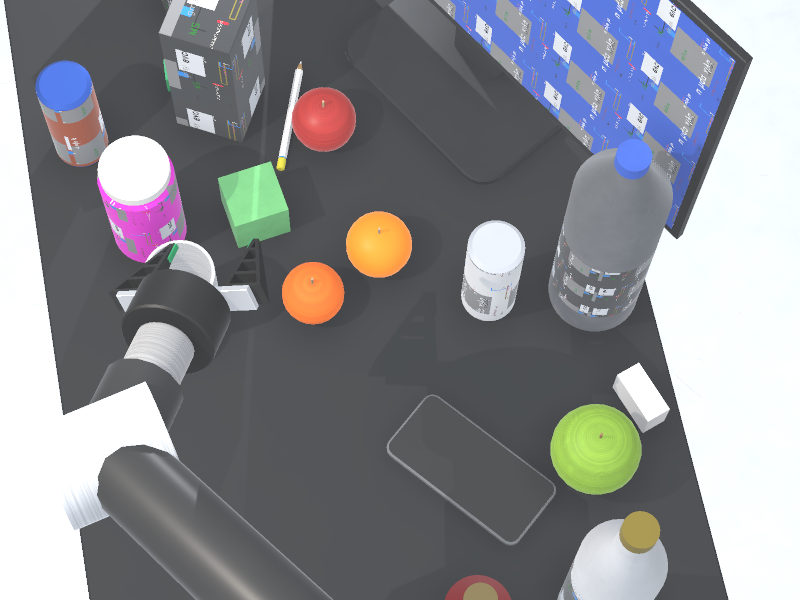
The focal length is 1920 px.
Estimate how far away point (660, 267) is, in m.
2.674
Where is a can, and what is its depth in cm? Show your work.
Position in the image: (492, 270)
Edges: (465, 265), (519, 276)
Apparent size = √((519 − 465)² + (276 − 265)²) = 55 px
Real size ≈ 5.1 cm
Depth = focal length × real size ÷ apparent size = 1920 × 5.1 ÷ 55 = 178.0 cm
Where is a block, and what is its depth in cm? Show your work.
Position in the image: (254, 204)
Edges: (243, 170), (266, 238)
Apparent size = √((266 − 243)² + (238 − 170)²) = 72 px
Real size ≈ 7.1 cm
Depth = focal length × real size ÷ apparent size = 1920 × 7.1 ÷ 72 = 189.3 cm
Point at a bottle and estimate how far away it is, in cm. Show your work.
Position in the image: (609, 236)
Edges: (564, 219), (655, 249)
Apparent size = √((655 − 564)² + (249 − 219)²) = 96 px
Real size ≈ 8.5 cm
Depth = focal length × real size ÷ apparent size = 1920 × 8.5 ÷ 96 = 170.0 cm
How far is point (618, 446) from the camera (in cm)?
175.7
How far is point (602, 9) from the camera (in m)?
1.630
